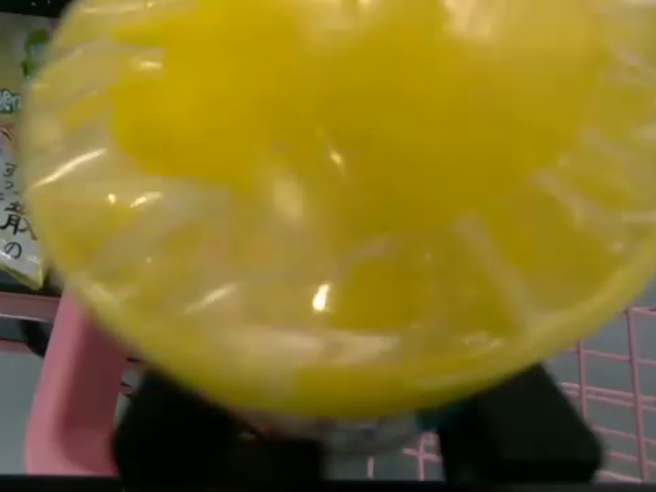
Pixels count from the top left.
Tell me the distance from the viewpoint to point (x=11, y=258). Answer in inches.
Around 15.8 inches.

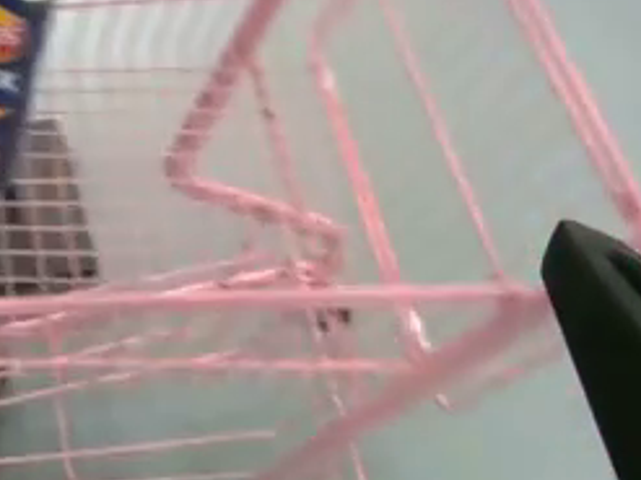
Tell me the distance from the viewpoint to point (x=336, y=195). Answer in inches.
Around 59.2 inches.

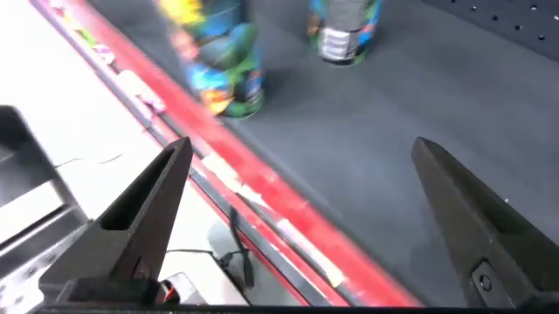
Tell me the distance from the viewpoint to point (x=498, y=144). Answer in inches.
Around 10.3 inches.

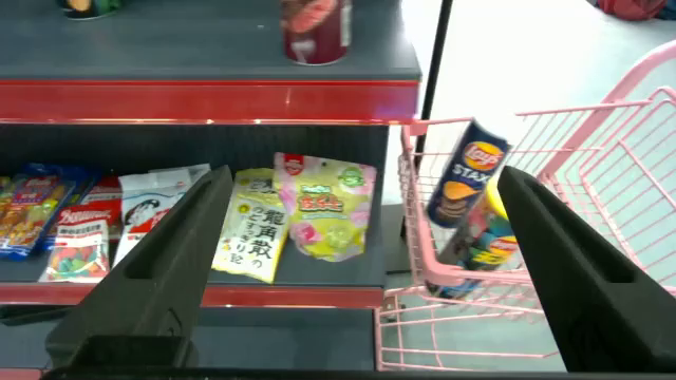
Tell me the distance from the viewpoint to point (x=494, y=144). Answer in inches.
Around 18.1 inches.

